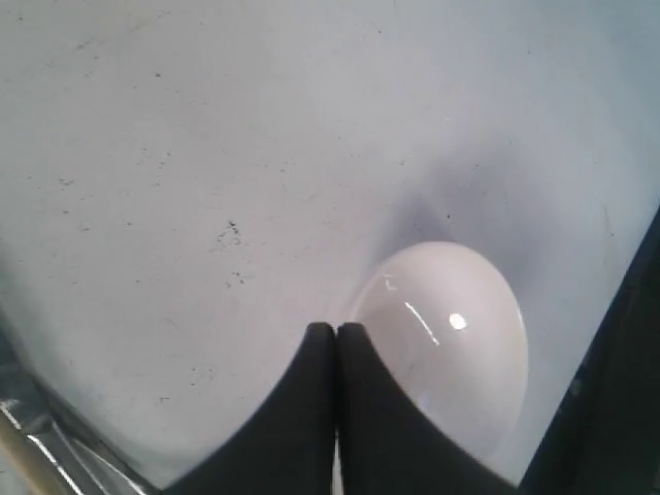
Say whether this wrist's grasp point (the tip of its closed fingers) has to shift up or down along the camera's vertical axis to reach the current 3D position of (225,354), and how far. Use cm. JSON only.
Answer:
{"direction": "down", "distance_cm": 3.0}

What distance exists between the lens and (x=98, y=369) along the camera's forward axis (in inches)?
8.43

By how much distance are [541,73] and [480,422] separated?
10.27 inches

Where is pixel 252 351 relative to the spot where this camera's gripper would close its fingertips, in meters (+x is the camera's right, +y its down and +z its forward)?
(-0.039, 0.030, 0.128)

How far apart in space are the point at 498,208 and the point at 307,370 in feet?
0.910

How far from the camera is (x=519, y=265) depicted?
1.118ft

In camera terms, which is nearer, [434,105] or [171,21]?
[171,21]

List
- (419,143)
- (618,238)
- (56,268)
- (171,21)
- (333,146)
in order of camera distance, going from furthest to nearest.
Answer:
(618,238) > (419,143) > (333,146) > (171,21) > (56,268)

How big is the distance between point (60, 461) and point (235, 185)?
13.8 centimetres

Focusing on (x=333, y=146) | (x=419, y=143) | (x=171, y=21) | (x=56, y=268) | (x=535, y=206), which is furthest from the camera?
(x=535, y=206)

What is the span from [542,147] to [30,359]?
1.115 ft

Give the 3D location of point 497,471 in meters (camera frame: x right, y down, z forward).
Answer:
(0.101, 0.148, 0.307)

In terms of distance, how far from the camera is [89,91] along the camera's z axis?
0.745 ft

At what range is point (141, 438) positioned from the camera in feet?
0.718

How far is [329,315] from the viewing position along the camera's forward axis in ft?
0.887

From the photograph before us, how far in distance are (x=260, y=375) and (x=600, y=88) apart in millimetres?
360

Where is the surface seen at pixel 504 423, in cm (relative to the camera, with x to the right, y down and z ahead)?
(8.8, 10.0, 25.6)

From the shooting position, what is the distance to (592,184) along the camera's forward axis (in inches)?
15.49

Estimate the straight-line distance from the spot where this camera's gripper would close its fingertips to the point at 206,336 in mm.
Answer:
134

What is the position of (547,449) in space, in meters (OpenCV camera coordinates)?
(0.139, 0.143, 0.328)

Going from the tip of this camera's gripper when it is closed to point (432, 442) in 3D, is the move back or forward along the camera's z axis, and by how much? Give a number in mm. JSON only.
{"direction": "back", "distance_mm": 49}

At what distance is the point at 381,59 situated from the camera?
0.312 meters

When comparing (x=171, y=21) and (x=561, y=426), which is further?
(x=561, y=426)

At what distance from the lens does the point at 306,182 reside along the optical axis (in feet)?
0.900

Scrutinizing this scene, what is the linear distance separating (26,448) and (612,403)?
36.5 cm

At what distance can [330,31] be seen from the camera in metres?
0.296

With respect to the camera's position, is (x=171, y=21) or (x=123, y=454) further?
(x=171, y=21)
